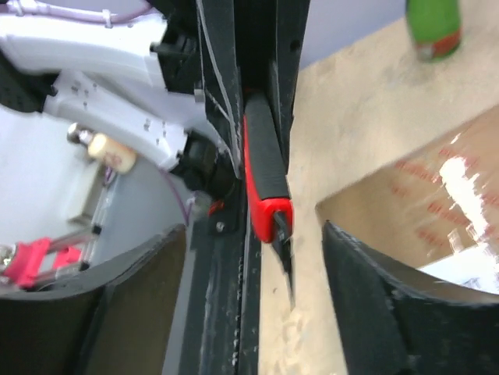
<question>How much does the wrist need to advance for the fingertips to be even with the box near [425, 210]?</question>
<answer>Still 1.5 in.</answer>
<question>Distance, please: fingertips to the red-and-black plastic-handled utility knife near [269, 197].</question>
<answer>That's about 1.3 in.</answer>
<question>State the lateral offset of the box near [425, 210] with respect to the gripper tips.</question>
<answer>That's 4.5 in right.</answer>
